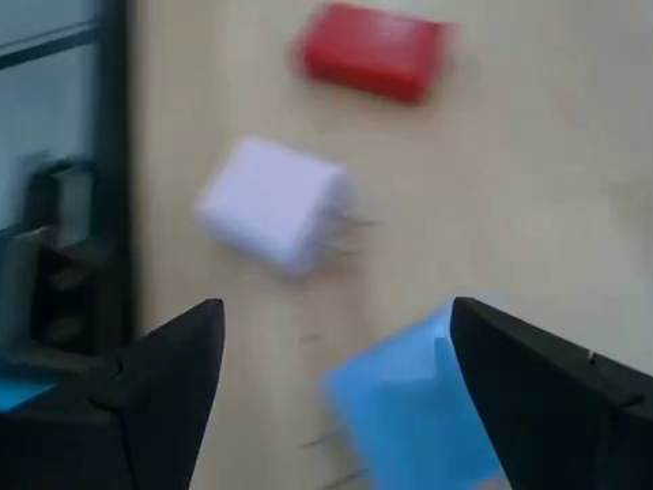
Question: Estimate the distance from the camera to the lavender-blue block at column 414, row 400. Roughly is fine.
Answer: Approximately 5 inches

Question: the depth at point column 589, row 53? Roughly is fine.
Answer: Approximately 8 inches

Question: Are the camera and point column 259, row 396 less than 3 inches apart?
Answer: No

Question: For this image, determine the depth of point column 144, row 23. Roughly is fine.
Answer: Approximately 9 inches

